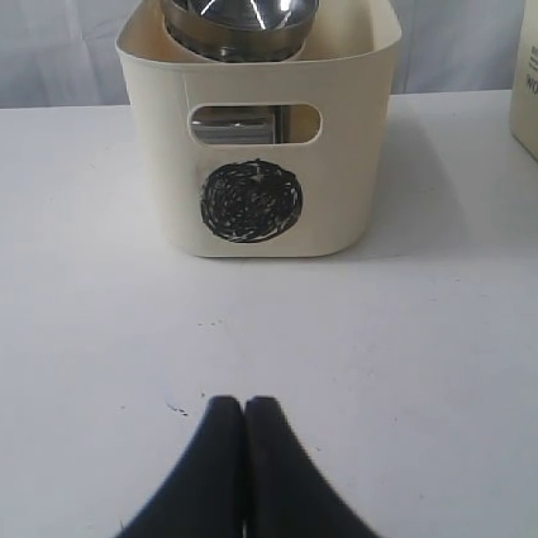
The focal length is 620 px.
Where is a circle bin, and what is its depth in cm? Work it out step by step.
Location: (291, 195)
Opposite edges: (137, 128), (384, 128)
Apparent size = 384 − 137 = 247 px
Physical size ≈ 15.6 cm
Distance from the camera = focal length × physical size ÷ apparent size = 620 × 15.6 ÷ 247 = 39.2 cm
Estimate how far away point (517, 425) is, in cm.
31.3
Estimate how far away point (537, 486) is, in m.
0.284
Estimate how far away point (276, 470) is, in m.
0.088
